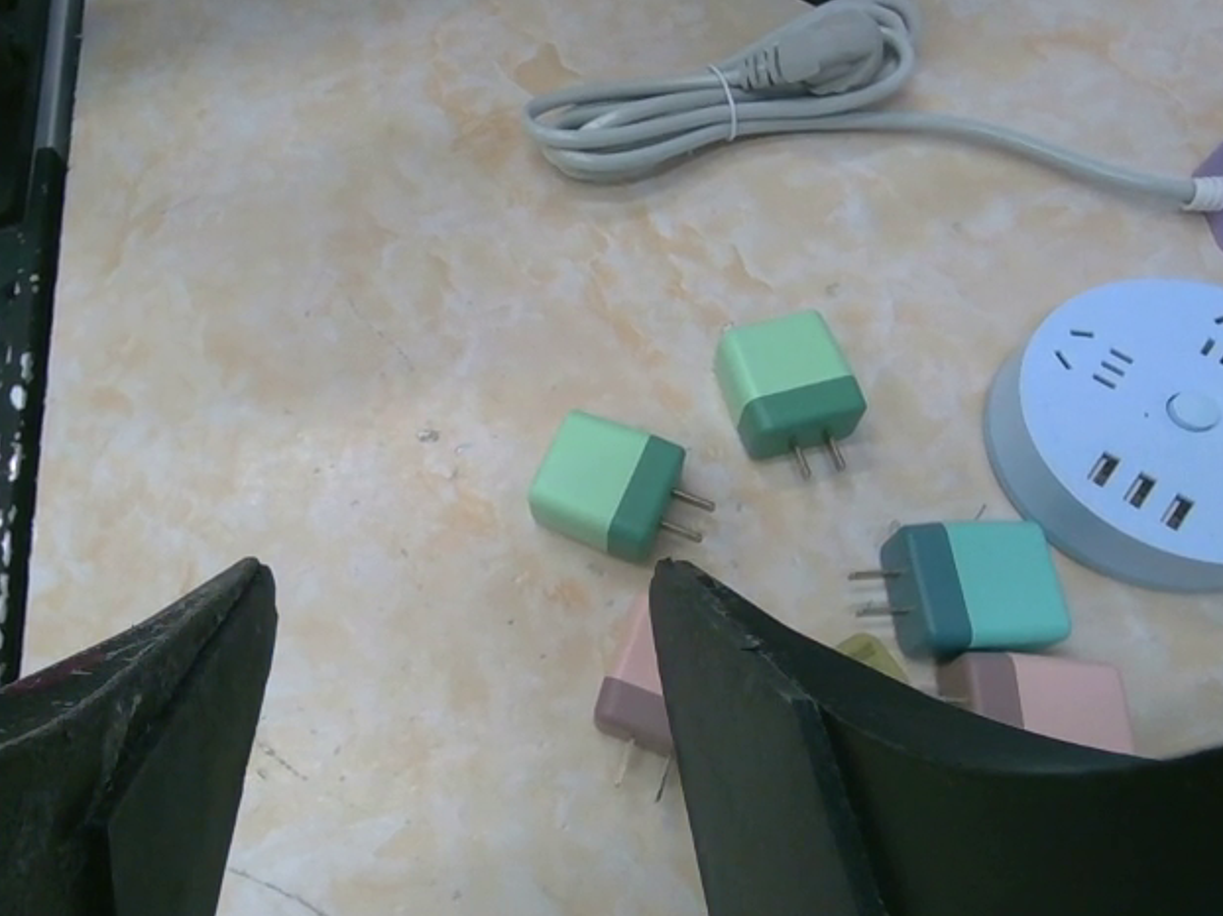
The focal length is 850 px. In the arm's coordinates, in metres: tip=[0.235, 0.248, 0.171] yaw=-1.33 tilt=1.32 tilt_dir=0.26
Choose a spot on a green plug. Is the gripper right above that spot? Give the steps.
Green plug: pixel (608, 476)
Going straight down, the gripper lands at: (510, 722)
Gap right in the image: about 0.037 m
Gap up in the image: about 0.078 m
Image right, in the arm's axes = (cos(yaw), sin(yaw)) = (cos(-1.33), sin(-1.33)) = (0.238, -0.971)
Image up, in the arm's axes = (-sin(yaw), cos(yaw)) = (0.971, 0.238)
Move = gap right * image right + gap up * image up = 0.037 * (0.238, -0.971) + 0.078 * (0.971, 0.238) = (0.085, -0.017) m
Target = tip + move = (0.235, 0.248) + (0.085, -0.017) = (0.320, 0.231) m
Distance to move = sqrt(0.085^2 + (-0.017)^2) = 0.087 m
Lined up (within 0.02 m)? 0.087 >= 0.02, so no
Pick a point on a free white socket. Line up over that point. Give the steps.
Free white socket: pixel (1153, 427)
Going straight down, the gripper lands at: (510, 722)
Gap right in the image: about 0.218 m
Gap up in the image: about 0.086 m
Image right, in the arm's axes = (cos(yaw), sin(yaw)) = (cos(-1.33), sin(-1.33)) = (0.238, -0.971)
Image up, in the arm's axes = (-sin(yaw), cos(yaw)) = (0.971, 0.238)
Move = gap right * image right + gap up * image up = 0.218 * (0.238, -0.971) + 0.086 * (0.971, 0.238) = (0.135, -0.191) m
Target = tip + move = (0.235, 0.248) + (0.135, -0.191) = (0.370, 0.057) m
Distance to move = sqrt(0.135^2 + (-0.191)^2) = 0.234 m
Lined up already (within 0.02 m)? 0.234 >= 0.02, so no
